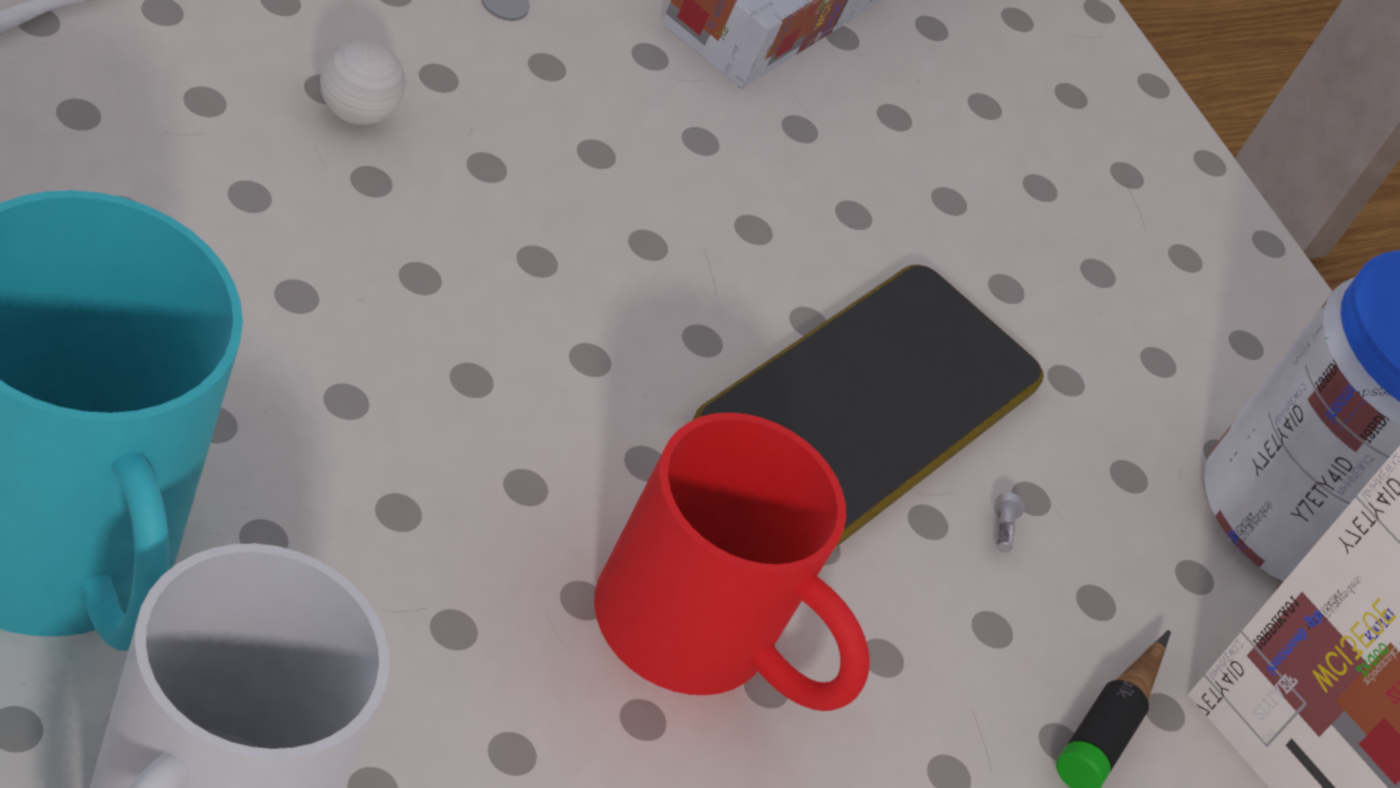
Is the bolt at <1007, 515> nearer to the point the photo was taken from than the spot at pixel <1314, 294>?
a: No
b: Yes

b

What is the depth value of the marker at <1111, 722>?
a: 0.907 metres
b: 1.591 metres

a

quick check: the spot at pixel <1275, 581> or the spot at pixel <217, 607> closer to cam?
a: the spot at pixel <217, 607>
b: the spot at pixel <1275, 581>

a

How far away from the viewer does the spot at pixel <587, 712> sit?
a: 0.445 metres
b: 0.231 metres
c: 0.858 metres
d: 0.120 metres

c

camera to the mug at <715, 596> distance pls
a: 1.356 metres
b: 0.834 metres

b

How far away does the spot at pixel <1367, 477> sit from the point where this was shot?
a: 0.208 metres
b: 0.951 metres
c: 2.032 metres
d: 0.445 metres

b

